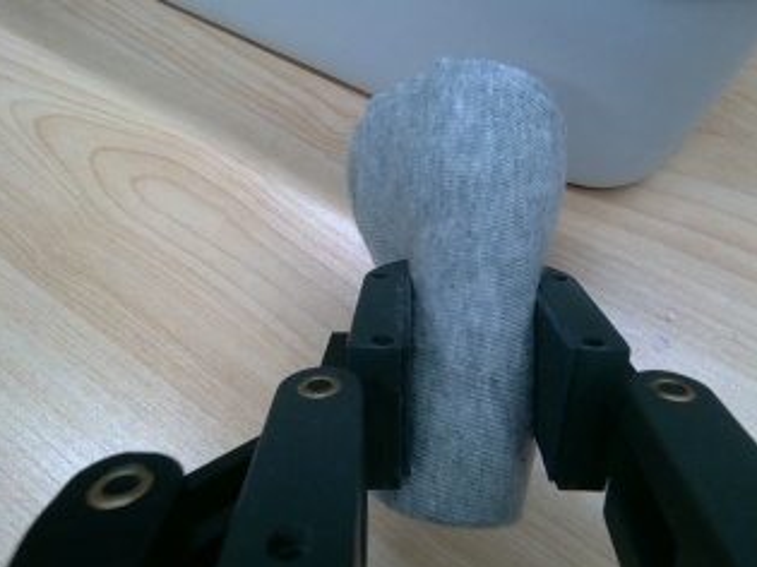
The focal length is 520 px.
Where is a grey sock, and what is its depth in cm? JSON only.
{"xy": [455, 162], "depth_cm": 8.6}
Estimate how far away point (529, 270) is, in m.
0.091
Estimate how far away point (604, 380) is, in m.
0.075
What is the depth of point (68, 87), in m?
0.200
